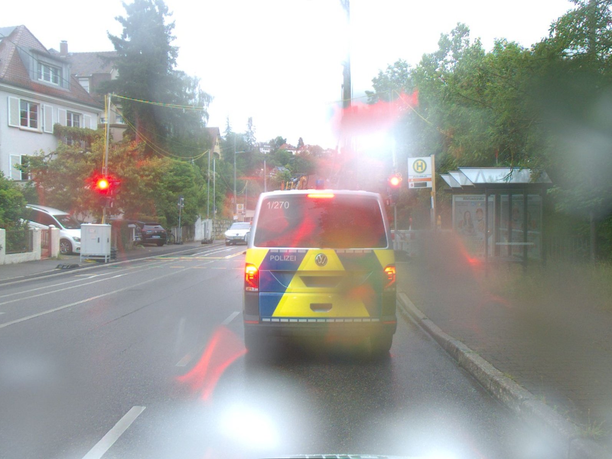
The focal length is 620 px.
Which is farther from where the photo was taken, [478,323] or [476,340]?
[478,323]

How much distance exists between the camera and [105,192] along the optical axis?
2320cm

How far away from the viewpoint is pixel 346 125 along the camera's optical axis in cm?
5819

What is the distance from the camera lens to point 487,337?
798cm

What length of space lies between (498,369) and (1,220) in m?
18.2

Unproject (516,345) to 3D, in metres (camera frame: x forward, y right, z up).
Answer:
(7.34, 2.50, -1.31)

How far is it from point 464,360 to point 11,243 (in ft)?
58.0

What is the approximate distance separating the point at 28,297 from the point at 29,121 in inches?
1038

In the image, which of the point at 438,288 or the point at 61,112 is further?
the point at 61,112

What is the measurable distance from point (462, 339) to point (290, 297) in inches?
94.3

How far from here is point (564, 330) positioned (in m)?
8.63

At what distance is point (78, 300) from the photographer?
12251 mm

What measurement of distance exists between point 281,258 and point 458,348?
2412mm

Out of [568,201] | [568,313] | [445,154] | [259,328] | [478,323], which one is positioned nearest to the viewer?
[259,328]

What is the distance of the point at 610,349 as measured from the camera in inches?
288

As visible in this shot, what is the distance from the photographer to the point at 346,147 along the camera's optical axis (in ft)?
188

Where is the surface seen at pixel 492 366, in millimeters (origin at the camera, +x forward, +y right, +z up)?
(6261, 1894, -1322)

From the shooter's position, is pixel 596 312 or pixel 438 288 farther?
pixel 438 288

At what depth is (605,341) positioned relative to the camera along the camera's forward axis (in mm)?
7781

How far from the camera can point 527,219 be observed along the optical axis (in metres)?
18.9

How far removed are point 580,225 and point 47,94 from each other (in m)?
29.7

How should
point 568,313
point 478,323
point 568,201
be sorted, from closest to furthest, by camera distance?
point 478,323 < point 568,313 < point 568,201

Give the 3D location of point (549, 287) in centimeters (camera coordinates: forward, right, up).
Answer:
(1214, 479, -108)
